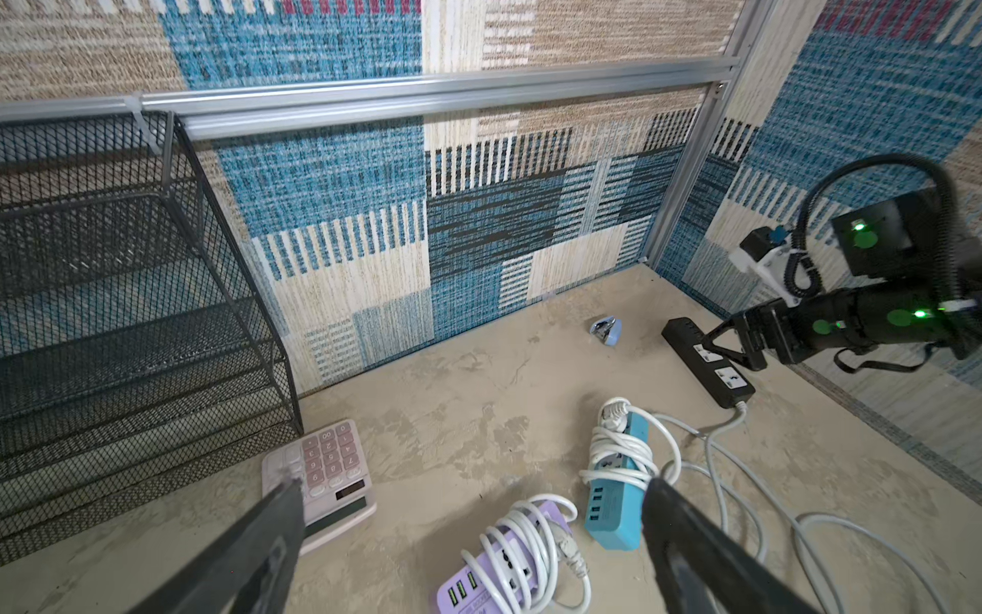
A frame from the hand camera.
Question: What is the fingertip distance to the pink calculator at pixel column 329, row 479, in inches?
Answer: 15.8 in

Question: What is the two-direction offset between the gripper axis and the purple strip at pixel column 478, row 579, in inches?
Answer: right 0.1 in / down 10.8 in

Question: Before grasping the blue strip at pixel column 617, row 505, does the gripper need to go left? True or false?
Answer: false

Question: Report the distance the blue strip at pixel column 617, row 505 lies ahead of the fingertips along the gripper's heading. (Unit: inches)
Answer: 6.9 in

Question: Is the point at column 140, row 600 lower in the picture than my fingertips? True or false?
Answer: true

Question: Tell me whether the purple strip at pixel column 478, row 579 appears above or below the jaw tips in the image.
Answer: below

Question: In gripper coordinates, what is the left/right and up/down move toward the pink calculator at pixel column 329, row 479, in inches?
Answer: left 7.0 in / down 11.2 in

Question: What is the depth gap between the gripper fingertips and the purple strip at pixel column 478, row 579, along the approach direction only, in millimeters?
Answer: 112 mm

